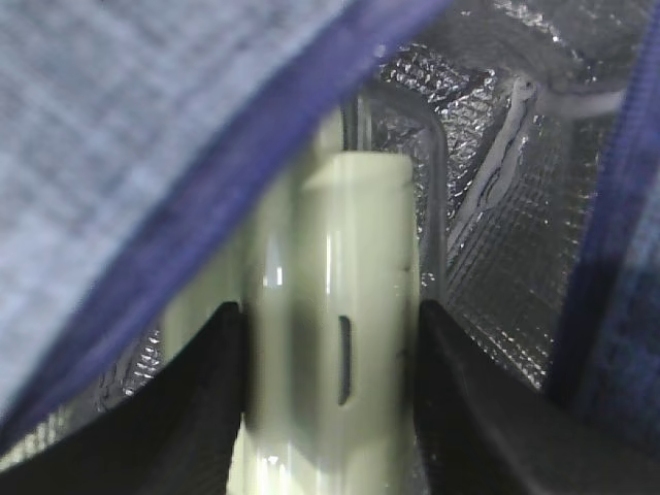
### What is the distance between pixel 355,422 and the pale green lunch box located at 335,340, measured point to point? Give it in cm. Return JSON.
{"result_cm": 1.5}

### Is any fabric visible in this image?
Yes, fabric is visible.

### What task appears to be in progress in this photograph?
The gripper appears to be placing a pale green item into a fabric bag or removing it from one.

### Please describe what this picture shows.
The picture shows a close view of dark gripper fingers on either side of a glossy pale green object inside a blue-grey fabric bag with a shiny silver lining.

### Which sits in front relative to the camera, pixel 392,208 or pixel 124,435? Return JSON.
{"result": "pixel 124,435"}

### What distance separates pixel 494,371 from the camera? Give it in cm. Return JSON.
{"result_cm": 8.5}

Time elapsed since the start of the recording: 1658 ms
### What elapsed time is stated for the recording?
1658 ms

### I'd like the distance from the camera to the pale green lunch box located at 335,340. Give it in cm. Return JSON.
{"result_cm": 8.8}

